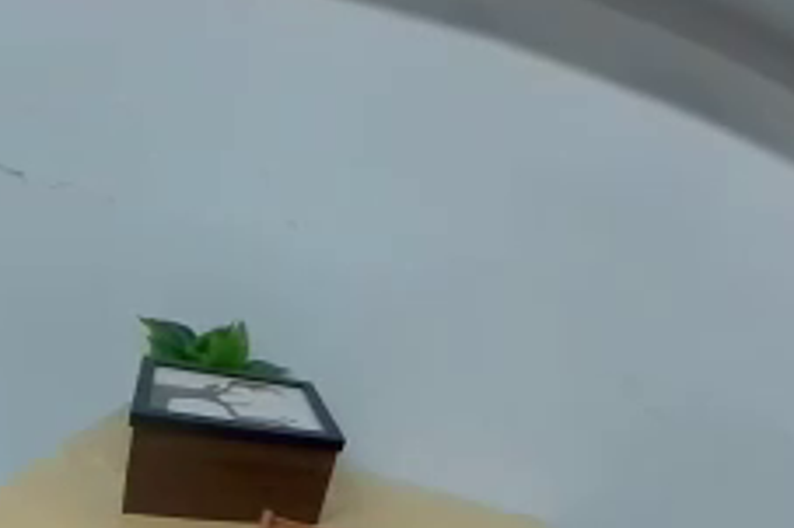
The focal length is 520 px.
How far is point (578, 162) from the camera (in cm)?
63.3
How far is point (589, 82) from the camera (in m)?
0.617
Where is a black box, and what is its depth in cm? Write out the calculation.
Position in the image: (232, 442)
Opposite edges: (130, 427), (333, 464)
Apparent size = √((333 − 130)² + (464 − 427)²) = 206 px
True size ≈ 20.1 cm
Distance from the camera = focal length × true size / apparent size = 520 × 20.1 / 206 = 50.7 cm
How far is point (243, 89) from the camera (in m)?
0.657
